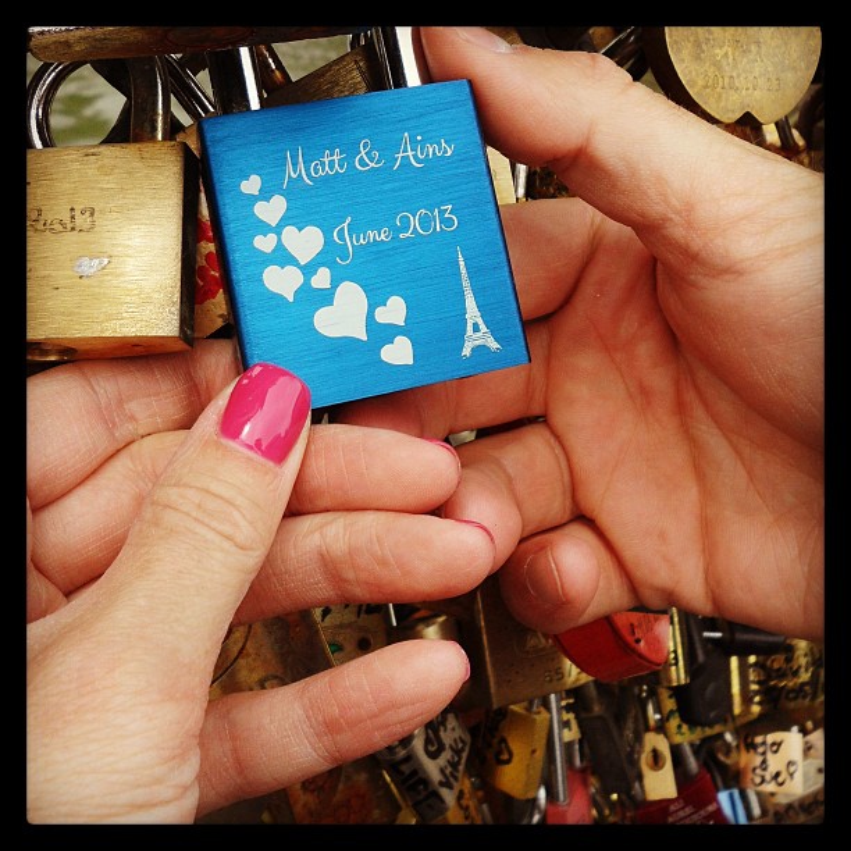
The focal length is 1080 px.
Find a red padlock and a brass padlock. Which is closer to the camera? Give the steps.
Red padlock: at (618, 644), depth ≈ 25.8 cm
Brass padlock: at (110, 231), depth ≈ 19.7 cm
Comparison: 19.7 < 25.8
Closer: brass padlock
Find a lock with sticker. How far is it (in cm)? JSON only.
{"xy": [365, 234], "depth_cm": 19.8}
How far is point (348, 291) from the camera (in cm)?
19.7
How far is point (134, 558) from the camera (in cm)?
16.7
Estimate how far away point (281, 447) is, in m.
0.176
